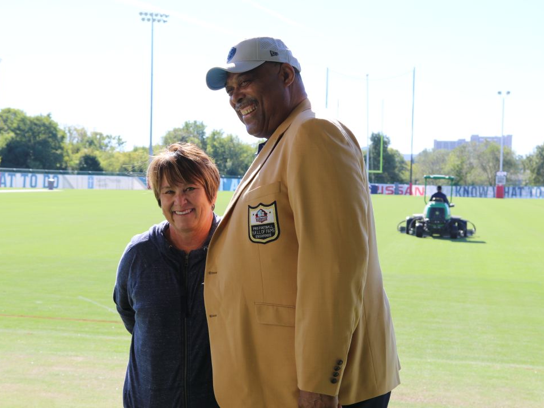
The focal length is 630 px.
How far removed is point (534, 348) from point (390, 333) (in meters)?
4.42

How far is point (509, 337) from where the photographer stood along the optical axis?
6145mm

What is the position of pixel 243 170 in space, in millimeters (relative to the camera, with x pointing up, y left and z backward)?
(2434, 2105, -46487)

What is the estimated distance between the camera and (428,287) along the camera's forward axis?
29.4ft

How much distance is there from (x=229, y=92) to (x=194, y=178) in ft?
1.14

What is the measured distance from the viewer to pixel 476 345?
5708mm

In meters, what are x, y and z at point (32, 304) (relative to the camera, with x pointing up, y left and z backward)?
(-1.16, 2.77, -7.24)

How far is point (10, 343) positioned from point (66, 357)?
786 mm

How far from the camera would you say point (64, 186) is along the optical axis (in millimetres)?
45341

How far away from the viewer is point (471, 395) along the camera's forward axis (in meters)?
4.05

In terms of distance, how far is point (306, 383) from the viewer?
1611 mm

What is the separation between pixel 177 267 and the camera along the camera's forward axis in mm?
2137

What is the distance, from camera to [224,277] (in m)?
1.82

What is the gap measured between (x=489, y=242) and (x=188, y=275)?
46.8ft

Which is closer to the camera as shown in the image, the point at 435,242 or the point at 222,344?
the point at 222,344

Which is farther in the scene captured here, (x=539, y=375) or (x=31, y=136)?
(x=31, y=136)

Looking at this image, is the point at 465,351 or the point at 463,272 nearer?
the point at 465,351

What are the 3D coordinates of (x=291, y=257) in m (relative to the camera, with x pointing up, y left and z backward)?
(-0.14, -0.05, -1.70)

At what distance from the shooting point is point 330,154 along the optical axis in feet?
5.28

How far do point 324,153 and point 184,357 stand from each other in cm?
90

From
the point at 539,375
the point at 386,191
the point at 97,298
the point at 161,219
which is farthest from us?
the point at 386,191

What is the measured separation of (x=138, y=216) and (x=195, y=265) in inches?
761

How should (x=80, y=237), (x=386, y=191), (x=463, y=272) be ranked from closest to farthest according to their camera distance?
(x=463, y=272)
(x=80, y=237)
(x=386, y=191)
